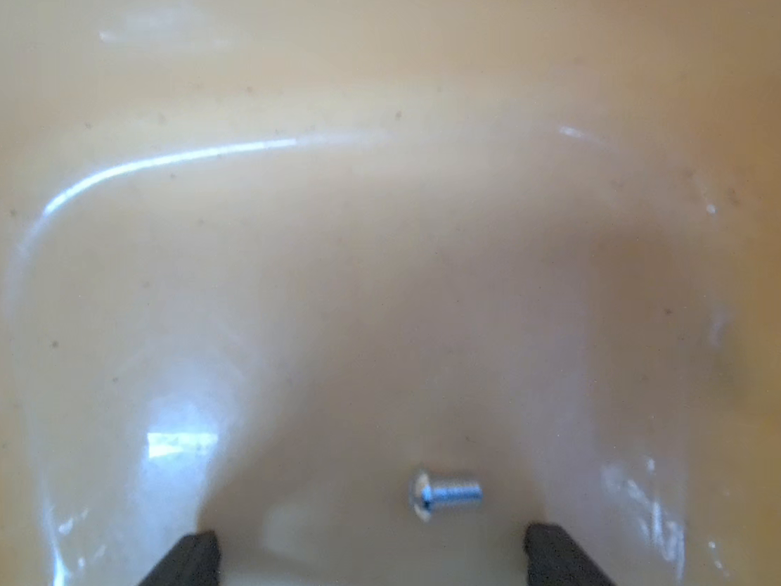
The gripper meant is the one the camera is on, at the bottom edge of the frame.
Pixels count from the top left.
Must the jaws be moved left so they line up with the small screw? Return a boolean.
false
